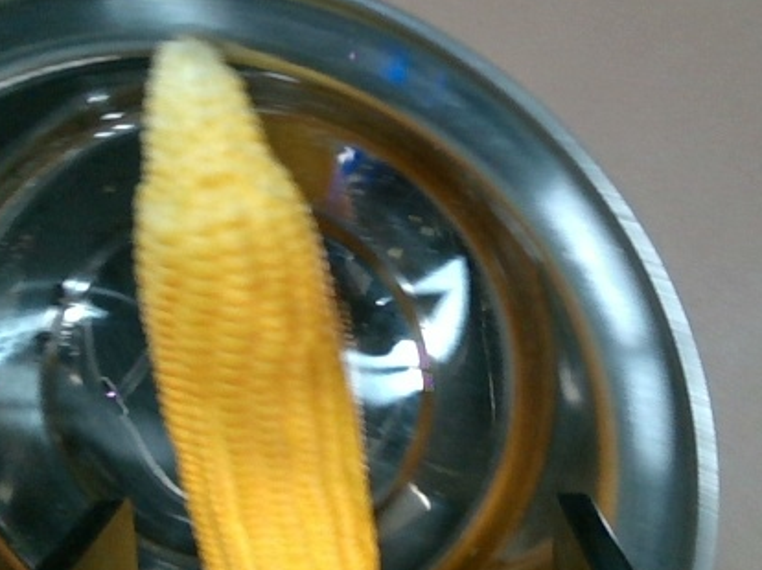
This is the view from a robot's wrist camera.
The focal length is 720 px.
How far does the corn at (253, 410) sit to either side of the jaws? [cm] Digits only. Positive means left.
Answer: 2.6
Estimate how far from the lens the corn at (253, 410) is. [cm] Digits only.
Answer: 18.8
